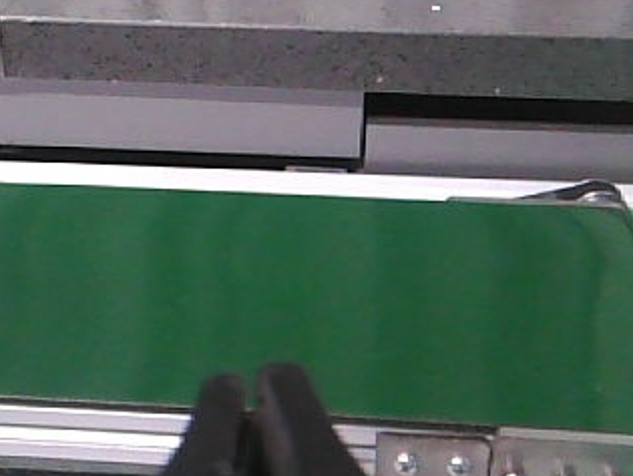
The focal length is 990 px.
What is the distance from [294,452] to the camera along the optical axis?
9.3 centimetres

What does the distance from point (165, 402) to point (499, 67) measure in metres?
0.342

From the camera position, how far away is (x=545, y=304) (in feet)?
1.198

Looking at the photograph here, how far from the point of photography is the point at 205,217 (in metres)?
0.413

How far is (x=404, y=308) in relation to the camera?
0.359m

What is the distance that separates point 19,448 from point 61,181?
1.039 feet

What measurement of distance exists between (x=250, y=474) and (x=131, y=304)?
0.269 m

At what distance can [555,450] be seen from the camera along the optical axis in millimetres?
299

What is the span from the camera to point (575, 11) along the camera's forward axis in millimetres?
614

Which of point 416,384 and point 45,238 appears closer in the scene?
point 416,384

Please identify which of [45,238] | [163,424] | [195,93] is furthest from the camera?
[195,93]

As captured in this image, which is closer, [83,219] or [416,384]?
[416,384]

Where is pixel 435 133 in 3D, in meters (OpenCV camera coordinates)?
(0.073, -0.065, 0.617)

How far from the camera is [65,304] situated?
0.350 meters

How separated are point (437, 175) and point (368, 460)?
13.56 inches

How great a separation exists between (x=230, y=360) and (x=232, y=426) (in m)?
0.231

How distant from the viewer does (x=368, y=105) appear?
611mm

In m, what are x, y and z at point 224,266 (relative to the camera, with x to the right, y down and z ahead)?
(-0.036, 0.011, 0.379)

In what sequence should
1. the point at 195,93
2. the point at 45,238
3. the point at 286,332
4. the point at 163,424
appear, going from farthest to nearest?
1. the point at 195,93
2. the point at 45,238
3. the point at 286,332
4. the point at 163,424

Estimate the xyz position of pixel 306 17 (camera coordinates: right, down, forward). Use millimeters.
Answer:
(-6, -134, 593)

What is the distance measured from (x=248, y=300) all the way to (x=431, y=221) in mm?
98

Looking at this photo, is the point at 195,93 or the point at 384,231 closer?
the point at 384,231

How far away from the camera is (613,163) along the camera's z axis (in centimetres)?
62.3
